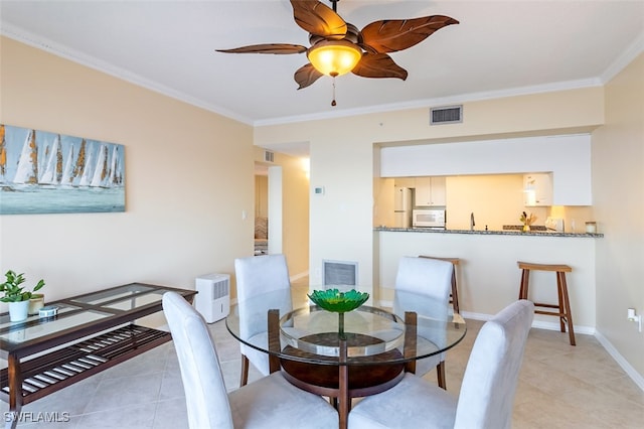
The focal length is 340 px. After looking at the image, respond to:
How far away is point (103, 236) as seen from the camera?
9.74 ft

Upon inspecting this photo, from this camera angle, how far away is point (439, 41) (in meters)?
2.53

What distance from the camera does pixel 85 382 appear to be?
2.54 metres

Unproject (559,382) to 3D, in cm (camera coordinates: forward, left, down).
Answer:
(254, -176, 124)

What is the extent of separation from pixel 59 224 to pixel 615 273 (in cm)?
463

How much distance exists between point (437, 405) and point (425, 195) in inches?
208

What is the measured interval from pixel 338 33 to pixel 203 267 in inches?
126

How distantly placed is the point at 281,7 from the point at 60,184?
211cm

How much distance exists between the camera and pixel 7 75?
2352mm

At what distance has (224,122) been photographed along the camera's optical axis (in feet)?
14.3

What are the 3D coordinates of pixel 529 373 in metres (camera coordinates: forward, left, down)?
(2.68, -1.63, 1.24)

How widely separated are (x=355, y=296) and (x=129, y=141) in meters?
2.66

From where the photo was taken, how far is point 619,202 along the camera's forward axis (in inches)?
114

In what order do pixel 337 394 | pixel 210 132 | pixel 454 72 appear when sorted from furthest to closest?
1. pixel 210 132
2. pixel 454 72
3. pixel 337 394

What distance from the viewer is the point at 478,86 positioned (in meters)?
3.43

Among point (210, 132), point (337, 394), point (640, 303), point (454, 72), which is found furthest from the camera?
point (210, 132)

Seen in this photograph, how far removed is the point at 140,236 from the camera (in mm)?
3309

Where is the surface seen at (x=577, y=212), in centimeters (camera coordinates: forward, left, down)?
(396, -295, -2)

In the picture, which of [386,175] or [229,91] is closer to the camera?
[229,91]

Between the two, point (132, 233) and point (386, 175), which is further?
point (386, 175)

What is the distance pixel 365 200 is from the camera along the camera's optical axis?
14.1 ft

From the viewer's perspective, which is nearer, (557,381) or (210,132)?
(557,381)

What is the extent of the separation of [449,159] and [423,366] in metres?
2.84
